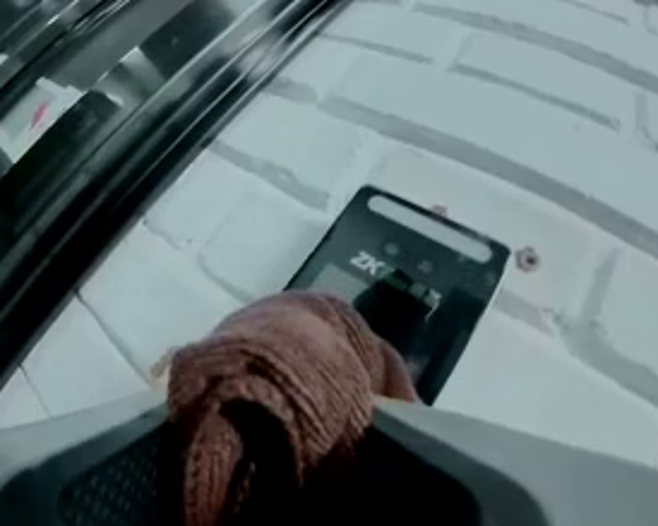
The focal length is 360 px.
Operator: How much further from the lens than the red cloth at 265,416 is point 433,37? No need to be exact. Use a full sentence.
Robot: The depth of point 433,37 exceeds that of the red cloth at 265,416 by 156mm.
Operator: Let me know the depth of point 140,147. No need to be exact. Use a full sentence.
Robot: Along the camera's viewing axis, point 140,147 is 194mm out.
Operator: Depth estimate for point 94,306, please. No need to be exact. Use a full sentence.
Robot: Looking through the camera, point 94,306 is about 186mm away.
Operator: Does point 594,150 appear deeper in the image than point 531,70? True or false?
Robot: False
Operator: Estimate how far from the lens point 97,210 is. No need to be exact. Use a full sentence.
Robot: Measured from the camera, point 97,210 is 187mm away.
Operator: distance the red cloth at 265,416 and point 531,70
No need to be exact. Tell me briefly.
Robot: Straight-line distance, the red cloth at 265,416 to point 531,70: 254mm.
Operator: What's the 3D distance point 433,37 to point 94,306? No need to be exact. Use a full sentence.
Robot: distance from point 433,37 to point 94,306 is roughly 291mm
